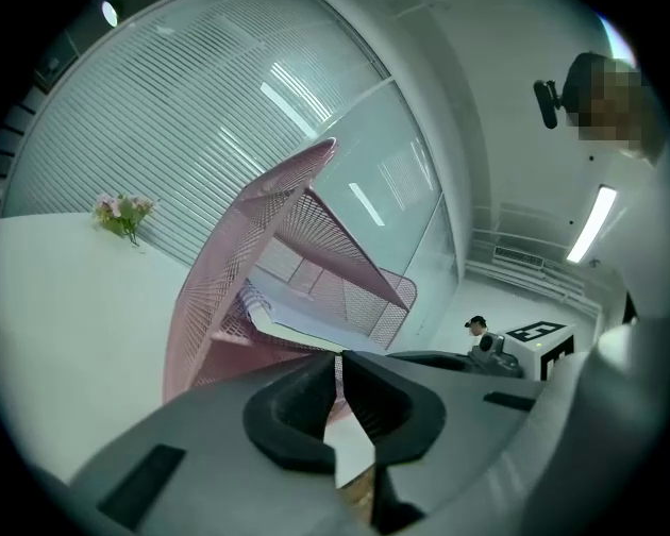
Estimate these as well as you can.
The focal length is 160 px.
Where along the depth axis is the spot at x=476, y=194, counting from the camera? About 184 centimetres.
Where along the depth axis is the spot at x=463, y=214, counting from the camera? About 176 centimetres.
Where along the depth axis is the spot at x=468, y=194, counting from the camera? About 179 centimetres.
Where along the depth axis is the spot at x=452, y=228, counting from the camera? About 160 centimetres.
